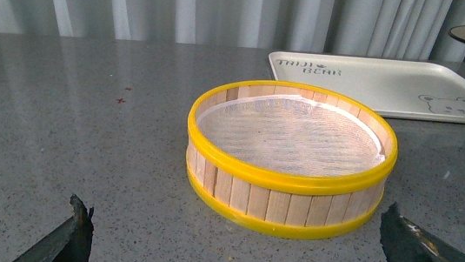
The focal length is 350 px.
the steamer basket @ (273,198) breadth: 183 mm
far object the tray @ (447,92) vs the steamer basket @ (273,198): the tray
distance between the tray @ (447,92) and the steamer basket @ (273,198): 547 mm
